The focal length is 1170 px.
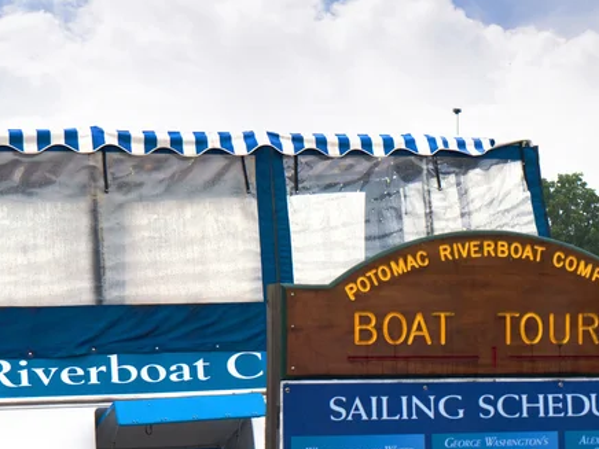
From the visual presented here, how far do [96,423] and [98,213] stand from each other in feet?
6.13

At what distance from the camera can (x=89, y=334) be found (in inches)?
403

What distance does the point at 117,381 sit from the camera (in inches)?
400

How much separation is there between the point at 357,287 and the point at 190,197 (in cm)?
459

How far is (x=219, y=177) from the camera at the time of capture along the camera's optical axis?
423 inches

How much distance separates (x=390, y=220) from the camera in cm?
1111

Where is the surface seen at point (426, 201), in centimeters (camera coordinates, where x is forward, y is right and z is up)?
(1115, 121, 22)

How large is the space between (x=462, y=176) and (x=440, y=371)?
5086 mm

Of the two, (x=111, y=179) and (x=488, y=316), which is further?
(x=111, y=179)

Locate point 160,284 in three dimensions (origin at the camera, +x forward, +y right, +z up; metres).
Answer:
(10.50, -1.25, -0.54)

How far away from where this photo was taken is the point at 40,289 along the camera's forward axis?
10.2m

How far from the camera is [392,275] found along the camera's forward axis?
6360mm

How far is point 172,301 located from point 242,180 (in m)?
1.29

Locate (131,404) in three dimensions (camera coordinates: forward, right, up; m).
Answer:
(9.55, -1.38, -1.47)

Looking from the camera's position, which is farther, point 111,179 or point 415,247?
point 111,179

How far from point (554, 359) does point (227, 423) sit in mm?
5005

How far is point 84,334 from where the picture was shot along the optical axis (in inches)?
403

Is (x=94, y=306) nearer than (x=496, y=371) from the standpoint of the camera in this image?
No

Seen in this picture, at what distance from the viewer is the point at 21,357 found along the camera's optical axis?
997 cm

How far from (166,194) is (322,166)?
148 centimetres

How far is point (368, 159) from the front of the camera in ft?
36.4
